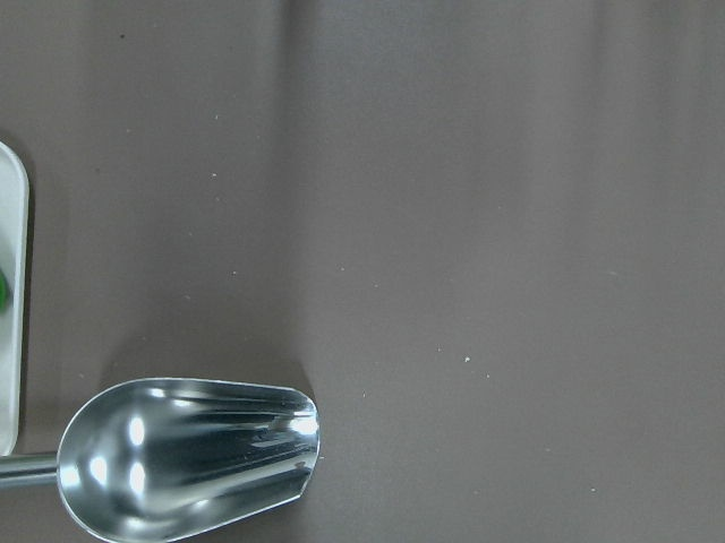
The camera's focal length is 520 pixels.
Question: Estimate the camera's range to the spot at pixel (644, 436). Use centimeters. No need to be exact.
Answer: 35

Question: How far into the scene is the spot at pixel (355, 251), counting from the camera, in centimeters? No need to be exact.
Answer: 34

Question: From the camera, how far is the spot at pixel (316, 201), in centimeters? No need to be exact.
Answer: 34

Question: Work out how far the spot at pixel (238, 405) is from the camera's viewpoint. Use centimeters. No need to be exact.
Answer: 33

Question: Does the gap between the lens and the spot at pixel (124, 25) exceed 70 cm? (Y/N)
Answer: N

Question: Report the depth value at the spot at pixel (131, 413). Use centimeters. No need to be exact.
Answer: 31

